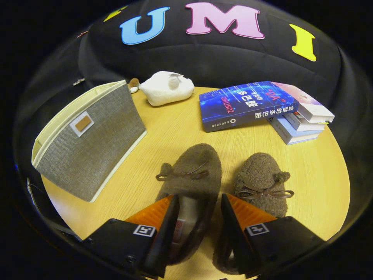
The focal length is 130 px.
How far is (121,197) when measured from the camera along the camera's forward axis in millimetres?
213

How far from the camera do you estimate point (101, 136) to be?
0.724ft

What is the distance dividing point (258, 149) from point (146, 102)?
46.4cm

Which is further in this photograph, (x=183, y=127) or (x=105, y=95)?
(x=183, y=127)

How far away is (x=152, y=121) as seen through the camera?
393 mm

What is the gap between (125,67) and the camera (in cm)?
62.2

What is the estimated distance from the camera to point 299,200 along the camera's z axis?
0.473 feet

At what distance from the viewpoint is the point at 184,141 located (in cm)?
30.8

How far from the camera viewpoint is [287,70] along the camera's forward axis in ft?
1.25

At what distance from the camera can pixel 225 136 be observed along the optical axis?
0.30 meters

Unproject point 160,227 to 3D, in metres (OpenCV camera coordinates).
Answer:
(-0.022, 0.074, 0.072)

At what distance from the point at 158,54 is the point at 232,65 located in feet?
1.26

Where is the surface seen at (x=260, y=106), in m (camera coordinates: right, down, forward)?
(0.174, -0.095, 0.261)

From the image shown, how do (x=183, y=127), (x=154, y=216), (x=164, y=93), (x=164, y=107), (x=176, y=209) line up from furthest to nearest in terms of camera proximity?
(x=164, y=107) → (x=164, y=93) → (x=183, y=127) → (x=176, y=209) → (x=154, y=216)

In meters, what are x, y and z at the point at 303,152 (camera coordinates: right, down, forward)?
(0.298, 0.032, 0.225)

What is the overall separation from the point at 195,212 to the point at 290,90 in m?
0.49

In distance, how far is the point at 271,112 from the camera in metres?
0.26

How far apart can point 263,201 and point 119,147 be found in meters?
0.30

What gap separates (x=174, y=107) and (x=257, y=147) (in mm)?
310

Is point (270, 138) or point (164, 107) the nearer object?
point (270, 138)

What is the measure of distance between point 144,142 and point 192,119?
0.512ft

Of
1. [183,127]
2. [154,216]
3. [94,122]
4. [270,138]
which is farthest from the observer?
[183,127]

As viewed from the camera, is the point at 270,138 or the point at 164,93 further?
the point at 164,93
